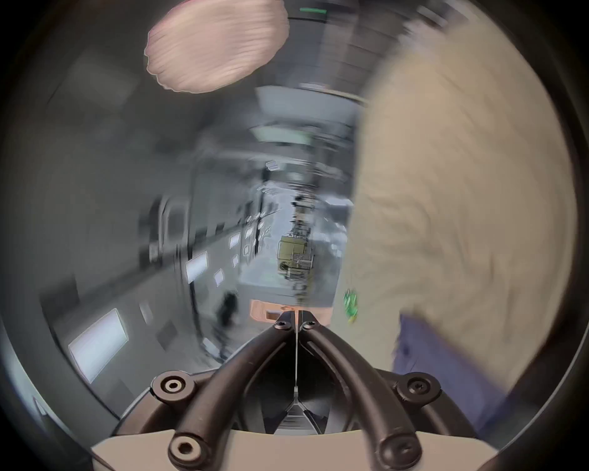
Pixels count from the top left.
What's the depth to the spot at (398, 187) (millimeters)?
529 mm

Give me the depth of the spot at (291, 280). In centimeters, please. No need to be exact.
733 cm

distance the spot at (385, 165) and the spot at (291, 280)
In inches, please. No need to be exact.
278 in

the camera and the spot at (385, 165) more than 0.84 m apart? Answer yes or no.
No

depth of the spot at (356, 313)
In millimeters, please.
815 mm

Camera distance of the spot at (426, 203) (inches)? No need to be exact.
15 in

